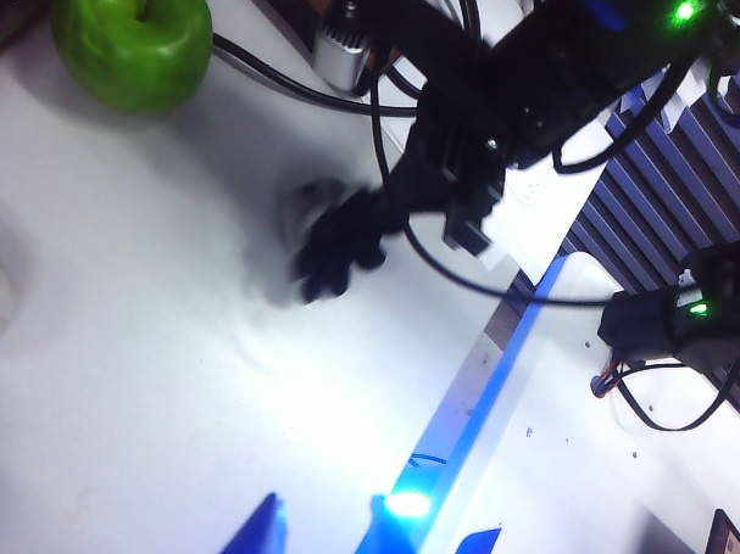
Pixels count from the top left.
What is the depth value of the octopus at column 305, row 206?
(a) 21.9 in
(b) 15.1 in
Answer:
(b)
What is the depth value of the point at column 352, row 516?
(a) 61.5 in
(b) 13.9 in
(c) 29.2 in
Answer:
(b)
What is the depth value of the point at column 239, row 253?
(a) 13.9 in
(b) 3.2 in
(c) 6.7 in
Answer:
(a)
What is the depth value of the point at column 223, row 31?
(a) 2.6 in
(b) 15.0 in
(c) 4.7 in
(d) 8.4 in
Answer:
(b)
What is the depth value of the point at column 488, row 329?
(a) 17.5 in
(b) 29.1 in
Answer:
(a)
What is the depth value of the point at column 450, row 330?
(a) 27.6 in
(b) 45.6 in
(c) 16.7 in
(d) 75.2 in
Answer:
(c)
